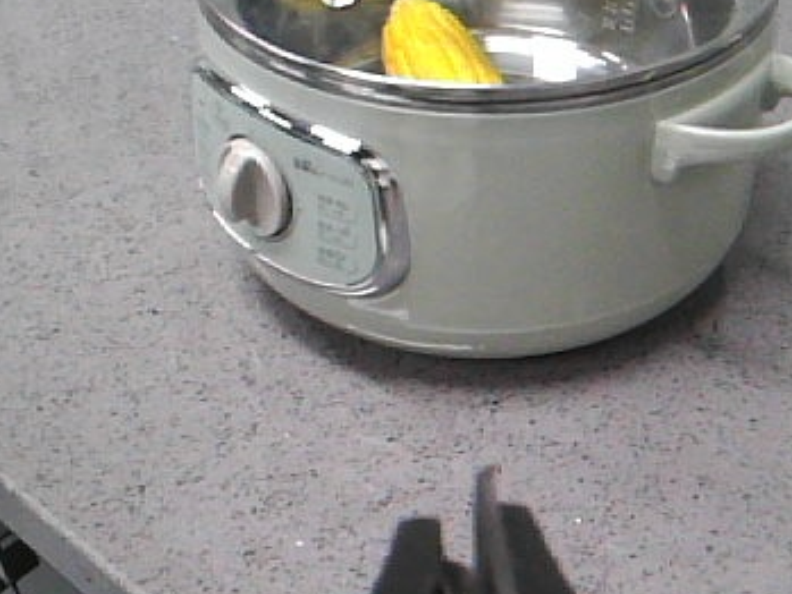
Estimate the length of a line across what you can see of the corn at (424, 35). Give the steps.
Physical size: about 4.7 cm
Endpoints: (382, 31), (481, 41)
Size in pixels = sqrt((481 - 382)^2 + (41 - 31)^2) = 100 px
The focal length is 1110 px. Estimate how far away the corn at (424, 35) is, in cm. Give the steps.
Distance = focal length * physical size / size in pixels = 1110 * 4.7 / 100 = 52.2 cm
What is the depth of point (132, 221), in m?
0.55
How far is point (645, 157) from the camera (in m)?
0.40
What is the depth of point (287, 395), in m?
0.46
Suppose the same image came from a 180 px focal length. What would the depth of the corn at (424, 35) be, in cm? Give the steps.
Distance = focal length * physical size / size in pixels = 180 * 4.7 / 100 = 8.5 cm
